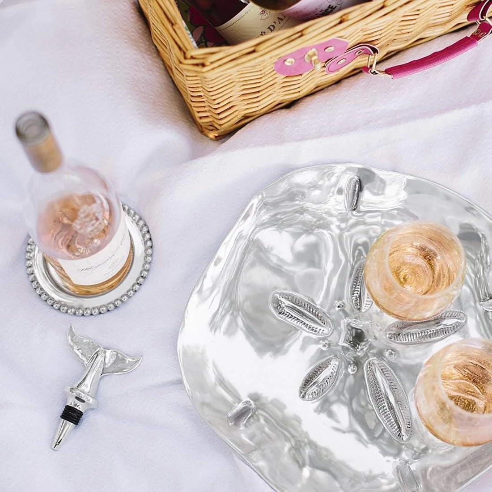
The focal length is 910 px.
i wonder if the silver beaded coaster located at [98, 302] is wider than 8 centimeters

Yes.

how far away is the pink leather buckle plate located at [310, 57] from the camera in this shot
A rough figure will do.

96 centimeters.

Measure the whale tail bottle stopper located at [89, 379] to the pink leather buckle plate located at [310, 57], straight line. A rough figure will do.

41 centimeters.

